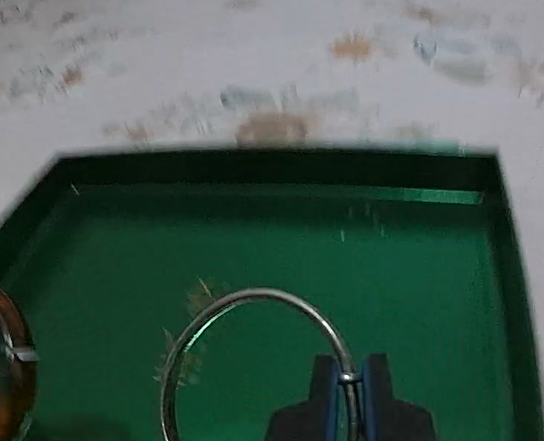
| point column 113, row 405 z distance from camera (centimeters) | 18.5 |
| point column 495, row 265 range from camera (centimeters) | 20.3 |
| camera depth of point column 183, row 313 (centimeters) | 21.9 |
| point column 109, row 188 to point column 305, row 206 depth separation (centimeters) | 4.7 |
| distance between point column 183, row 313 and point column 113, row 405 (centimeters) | 5.8 |
